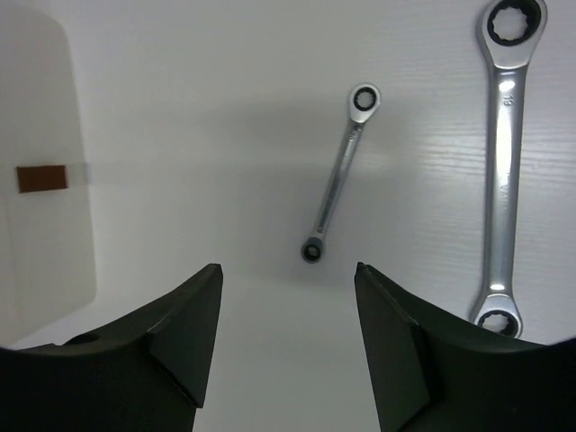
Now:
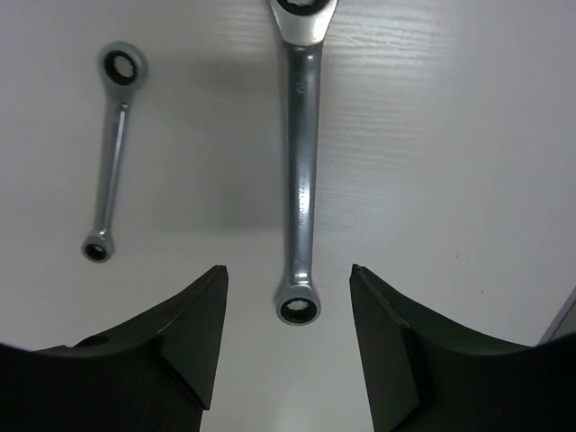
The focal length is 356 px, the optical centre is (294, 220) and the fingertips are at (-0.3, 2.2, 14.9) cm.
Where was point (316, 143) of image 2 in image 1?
[519, 149]
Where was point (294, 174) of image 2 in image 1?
[497, 175]
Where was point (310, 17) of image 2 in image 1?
[517, 47]
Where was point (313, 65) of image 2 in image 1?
[518, 84]
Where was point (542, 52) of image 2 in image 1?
out of view
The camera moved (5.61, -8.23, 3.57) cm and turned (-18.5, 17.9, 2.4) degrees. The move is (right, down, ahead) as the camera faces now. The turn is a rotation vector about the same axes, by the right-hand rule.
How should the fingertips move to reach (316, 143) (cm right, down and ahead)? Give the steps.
Same point in image 1: (519, 149)
Lens distortion: small
With the camera's turn undone = (519, 149) rotated by (18.5, -17.9, -2.4) degrees = (396, 28)
Parallax in y = 28 - 143 = -115 px
Pixels from centre = 28 - 220 = -192 px
Depth = (focal length * move down - pixels from centre * move ahead) / parallax = (356 * (-8.23) - (-192) * 3.57) / (-115) = (-2929.88 - (-685.44)) / (-115) = -2244.44 / (-115) = 19.5 cm
Right of the camera = (x - centre x) * depth / focal length = (316 - 294) * 19.5 / 356 = 1.2 cm
Down from the camera = (y - centre y) * depth / focal length = (143 - 220) * 19.5 / 356 = -4.2 cm
From the fingertips = (right, down, depth) - fingertips = (1.2, -4.2, 19.5) - (-0.3, 2.2, 14.9) = (1.5, -6.4, 4.6) cm
Between the fingers? no
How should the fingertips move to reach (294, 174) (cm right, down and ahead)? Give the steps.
Same point in image 1: (497, 175)
Lens distortion: small
With the camera's turn undone = (497, 175) rotated by (18.5, -17.9, -2.4) degrees = (375, 55)
Parallax in y = 55 - 174 = -119 px
Pixels from centre = 55 - 220 = -165 px
Depth = (focal length * move down - pixels from centre * move ahead) / parallax = (356 * (-8.23) - (-165) * 3.57) / (-119) = (-2929.88 - (-589.05)) / (-119) = -2340.83 / (-119) = 19.7 cm
Right of the camera = (x - centre x) * depth / focal length = (294 - 294) * 19.7 / 356 = 0.0 cm
Down from the camera = (y - centre y) * depth / focal length = (174 - 220) * 19.7 / 356 = -2.5 cm
From the fingertips = (right, down, depth) - fingertips = (0.0, -2.5, 19.7) - (-0.3, 2.2, 14.9) = (0.3, -4.7, 4.8) cm
Between the fingers? no
